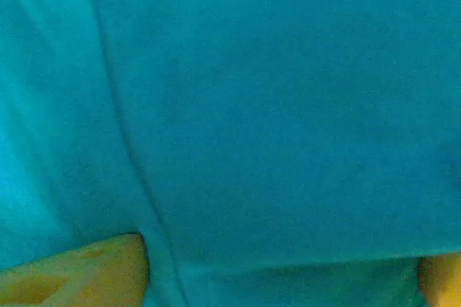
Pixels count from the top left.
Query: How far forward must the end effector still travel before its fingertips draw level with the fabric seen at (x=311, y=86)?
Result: I'd say 1.2 centimeters.
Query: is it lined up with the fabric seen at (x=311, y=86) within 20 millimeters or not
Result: Nope
